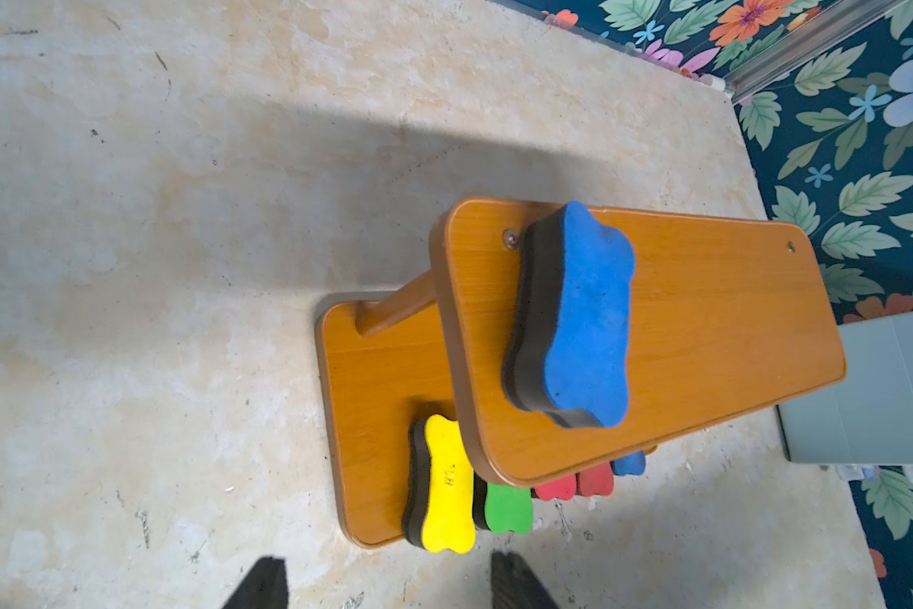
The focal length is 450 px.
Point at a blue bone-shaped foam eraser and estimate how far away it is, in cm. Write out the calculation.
Location: (568, 356)
Edges: (517, 312), (629, 317)
Apparent size = sqrt((629 - 517)^2 + (317 - 312)^2) = 112 px
True size ≈ 3.9 cm
Distance from the camera = focal length * true size / apparent size = 450 * 3.9 / 112 = 15.7 cm
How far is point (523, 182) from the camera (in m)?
0.41
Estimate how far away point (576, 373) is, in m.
0.14
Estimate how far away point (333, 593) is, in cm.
25.2
